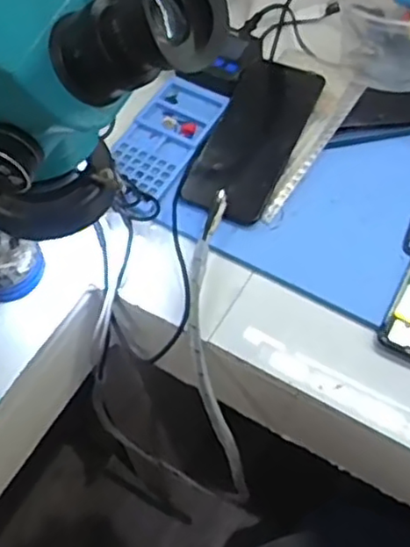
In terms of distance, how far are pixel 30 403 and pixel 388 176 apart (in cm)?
37.0

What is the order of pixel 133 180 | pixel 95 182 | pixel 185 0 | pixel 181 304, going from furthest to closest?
pixel 133 180 > pixel 181 304 > pixel 95 182 > pixel 185 0

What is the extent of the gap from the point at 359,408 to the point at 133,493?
0.536 meters

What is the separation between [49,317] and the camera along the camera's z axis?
53.4cm

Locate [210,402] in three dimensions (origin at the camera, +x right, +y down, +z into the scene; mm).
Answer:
(4, 104, 522)

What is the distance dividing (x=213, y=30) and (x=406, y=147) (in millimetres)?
345

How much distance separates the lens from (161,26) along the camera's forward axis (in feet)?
0.906

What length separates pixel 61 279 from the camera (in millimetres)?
547

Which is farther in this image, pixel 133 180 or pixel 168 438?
pixel 168 438

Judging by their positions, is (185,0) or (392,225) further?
(392,225)

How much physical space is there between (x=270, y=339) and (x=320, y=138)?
1.311 feet

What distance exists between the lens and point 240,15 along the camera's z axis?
722mm

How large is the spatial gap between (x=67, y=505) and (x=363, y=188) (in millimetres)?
869

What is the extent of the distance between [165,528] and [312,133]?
2.765 feet

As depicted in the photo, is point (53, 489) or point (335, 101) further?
point (53, 489)

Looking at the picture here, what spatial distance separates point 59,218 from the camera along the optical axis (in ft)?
1.435

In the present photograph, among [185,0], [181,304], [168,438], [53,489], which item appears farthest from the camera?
[53,489]

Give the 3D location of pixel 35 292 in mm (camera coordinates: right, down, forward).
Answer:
(-140, 16, 542)

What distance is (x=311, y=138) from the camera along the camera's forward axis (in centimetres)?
59.5

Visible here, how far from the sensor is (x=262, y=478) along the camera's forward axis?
3.793ft

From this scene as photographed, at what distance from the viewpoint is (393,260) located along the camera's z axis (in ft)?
1.824

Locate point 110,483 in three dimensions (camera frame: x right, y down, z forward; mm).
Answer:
(-173, 384, 1189)

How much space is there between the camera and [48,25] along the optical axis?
0.307 metres
